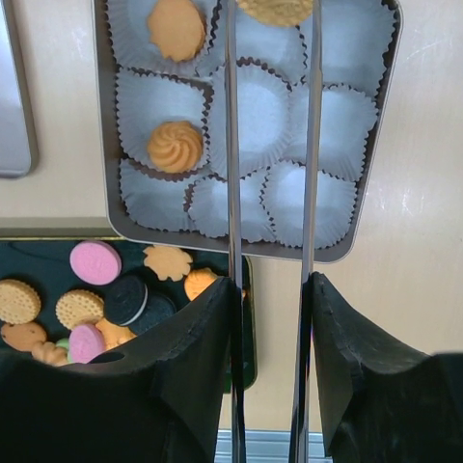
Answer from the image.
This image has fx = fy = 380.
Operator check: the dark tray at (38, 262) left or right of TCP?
left
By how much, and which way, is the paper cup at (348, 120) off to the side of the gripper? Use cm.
5.1 cm right
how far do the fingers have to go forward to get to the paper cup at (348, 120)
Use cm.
about 15.5 cm
